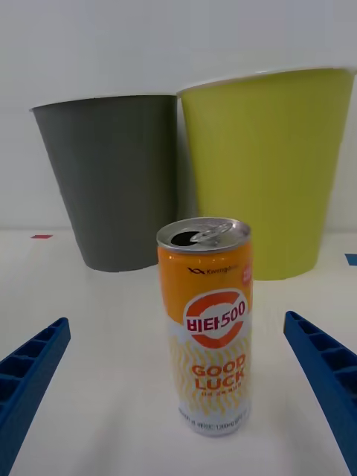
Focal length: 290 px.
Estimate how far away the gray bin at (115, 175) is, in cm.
37.7
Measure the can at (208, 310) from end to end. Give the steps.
Real size ≈ 13.7 cm
Opposite edges: (202, 217), (217, 434)
Size in pixels = √((217 − 202)² + (434 − 217)²) = 218 px
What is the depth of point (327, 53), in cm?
40.4
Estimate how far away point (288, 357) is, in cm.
24.5
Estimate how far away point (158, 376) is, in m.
0.237
